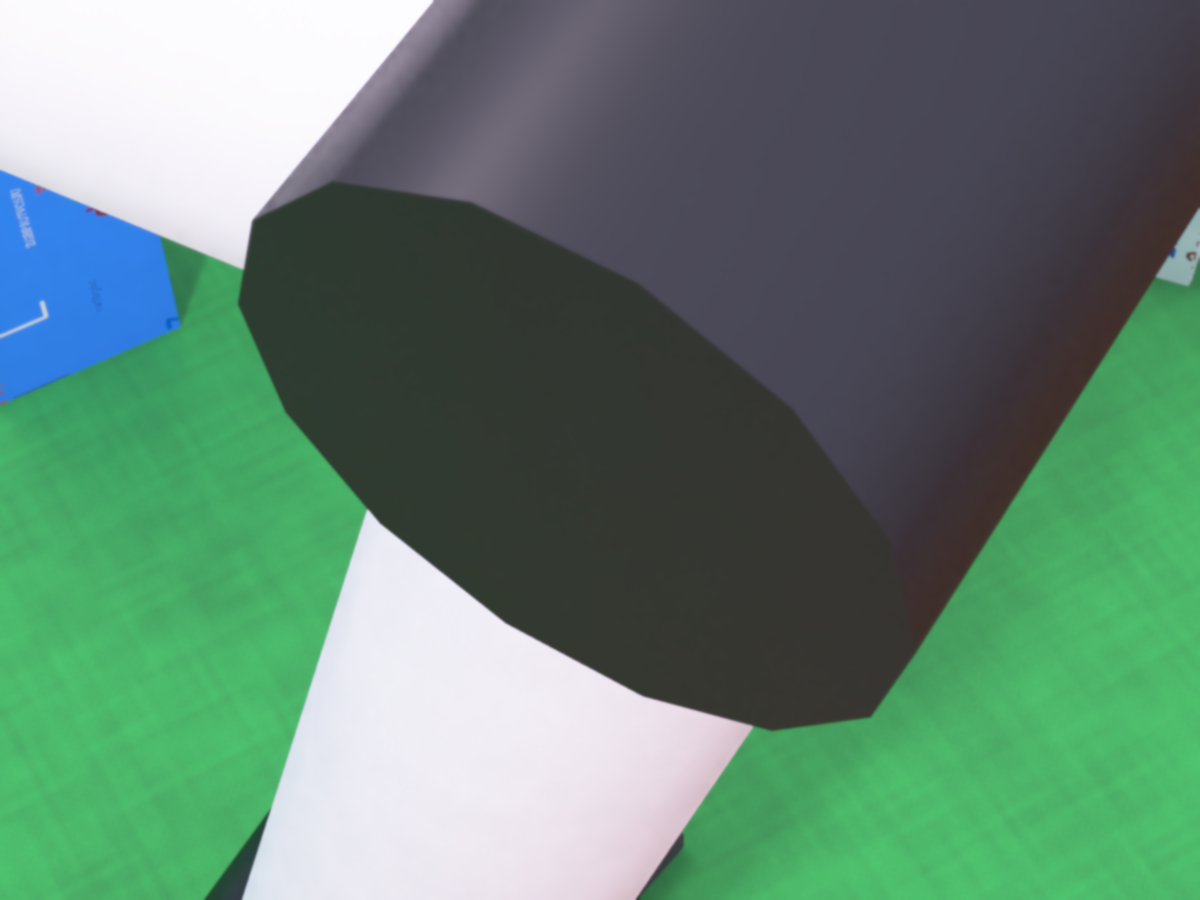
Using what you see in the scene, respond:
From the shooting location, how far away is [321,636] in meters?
1.041

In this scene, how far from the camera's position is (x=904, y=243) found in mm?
400

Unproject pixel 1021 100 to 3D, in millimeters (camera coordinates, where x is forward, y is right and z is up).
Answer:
(414, 53, 44)

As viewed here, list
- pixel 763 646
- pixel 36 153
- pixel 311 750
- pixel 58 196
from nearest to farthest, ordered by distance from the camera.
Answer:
pixel 763 646
pixel 36 153
pixel 311 750
pixel 58 196

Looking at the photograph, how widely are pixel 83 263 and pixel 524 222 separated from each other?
683mm

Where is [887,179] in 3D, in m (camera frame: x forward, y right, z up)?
(0.402, 0.035, 0.033)

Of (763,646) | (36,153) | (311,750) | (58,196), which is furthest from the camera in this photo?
(58,196)

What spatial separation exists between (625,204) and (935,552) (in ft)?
0.200

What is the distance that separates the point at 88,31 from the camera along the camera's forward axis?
49.2cm

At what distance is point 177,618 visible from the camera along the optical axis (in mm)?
1045

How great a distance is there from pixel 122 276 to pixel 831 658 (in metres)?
0.671

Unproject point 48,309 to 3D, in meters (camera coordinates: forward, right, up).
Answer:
(1.064, -0.179, 0.046)

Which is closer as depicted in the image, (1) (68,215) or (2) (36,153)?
(2) (36,153)

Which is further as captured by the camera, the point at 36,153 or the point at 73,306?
the point at 73,306

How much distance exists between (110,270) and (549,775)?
53.2 centimetres

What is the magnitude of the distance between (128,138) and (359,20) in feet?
0.185

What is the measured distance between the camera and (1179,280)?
3.625 ft

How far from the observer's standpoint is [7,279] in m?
1.042

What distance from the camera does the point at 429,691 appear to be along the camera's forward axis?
22.16 inches

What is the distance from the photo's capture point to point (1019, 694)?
1023mm

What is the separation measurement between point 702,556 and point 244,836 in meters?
0.596

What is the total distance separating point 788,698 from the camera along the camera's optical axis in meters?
0.447
